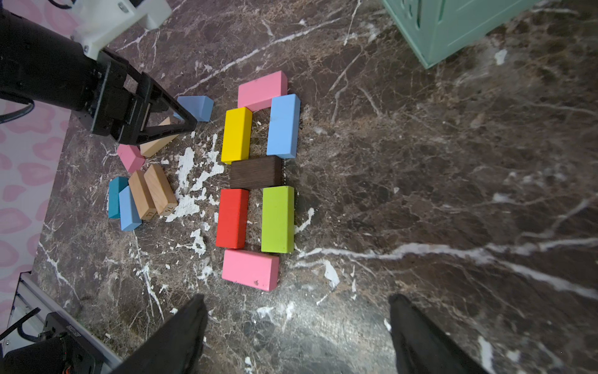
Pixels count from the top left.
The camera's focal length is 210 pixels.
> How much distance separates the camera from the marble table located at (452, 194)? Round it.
16 centimetres
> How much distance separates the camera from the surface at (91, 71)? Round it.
19 centimetres
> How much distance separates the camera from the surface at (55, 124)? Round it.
54 centimetres
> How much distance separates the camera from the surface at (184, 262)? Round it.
27 centimetres
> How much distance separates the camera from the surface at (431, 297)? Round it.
16 centimetres
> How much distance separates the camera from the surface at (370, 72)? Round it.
20 centimetres
